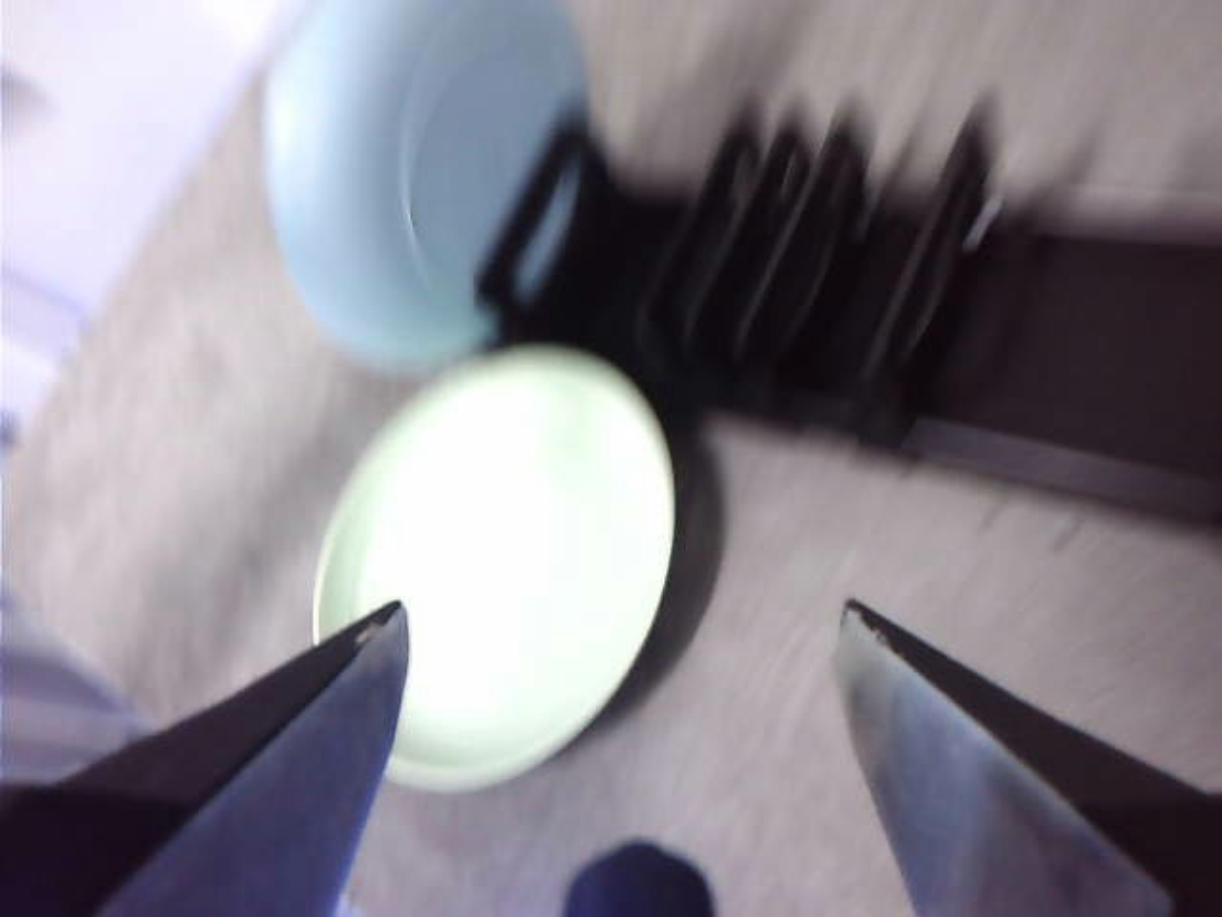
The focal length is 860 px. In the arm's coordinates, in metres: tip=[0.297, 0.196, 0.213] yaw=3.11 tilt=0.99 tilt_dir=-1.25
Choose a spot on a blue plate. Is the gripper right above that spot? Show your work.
Blue plate: pixel (413, 165)
Where the gripper would land: (900, 810)
Error right in the image ≈ -0.118 m
Error up in the image ≈ 0.218 m
Image right, in the arm's axes = (cos(yaw), sin(yaw)) = (cos(3.11), sin(3.11)) = (-1.000, 0.032)
Image up, in the arm's axes = (-sin(yaw), cos(yaw)) = (-0.032, -1.000)
Move = error right × image right + error up × image up = -0.118 × (-1.000, 0.032) + 0.218 × (-0.032, -1.000) = (0.111, -0.222) m
Goal = tip + move = (0.297, 0.196) + (0.111, -0.222) = (0.408, -0.026) m
Length of the move = √(0.111² + (-0.222)²) = 0.248 m
Lined up (within 0.02 m)? 0.248 ≥ 0.02, so no
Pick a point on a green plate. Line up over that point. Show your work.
Green plate: pixel (499, 558)
Where the gripper would land: (900, 810)
Error right in the image ≈ -0.172 m
Error up in the image ≈ 0.125 m
Image right, in the arm's axes = (cos(yaw), sin(yaw)) = (cos(3.11), sin(3.11)) = (-1.000, 0.032)
Image up, in the arm's axes = (-sin(yaw), cos(yaw)) = (-0.032, -1.000)
Move = error right × image right + error up × image up = -0.172 × (-1.000, 0.032) + 0.125 × (-0.032, -1.000) = (0.168, -0.131) m
Goal = tip + move = (0.297, 0.196) + (0.168, -0.131) = (0.465, 0.065) m
Length of the move = √(0.168² + (-0.131)²) = 0.213 m
Lined up already (within 0.02 m)? 0.213 ≥ 0.02, so no
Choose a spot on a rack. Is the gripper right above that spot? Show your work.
Rack: pixel (841, 289)
Where the gripper would land: (900, 810)
Error right in the image ≈ 0.013 m (measured parallel to the ground, though from here the point appears left of the landing spot)
Error up in the image ≈ 0.201 m
Image right, in the arm's axes = (cos(yaw), sin(yaw)) = (cos(3.11), sin(3.11)) = (-1.000, 0.032)
Image up, in the arm's axes = (-sin(yaw), cos(yaw)) = (-0.032, -1.000)
Move = error right × image right + error up × image up = 0.013 × (-1.000, 0.032) + 0.201 × (-0.032, -1.000) = (-0.019, -0.201) m
Goal = tip + move = (0.297, 0.196) + (-0.019, -0.201) = (0.278, -0.005) m
Length of the move = √((-0.019)² + (-0.201)²) = 0.202 m
Lined up (within 0.02 m)? 0.202 ≥ 0.02, so no
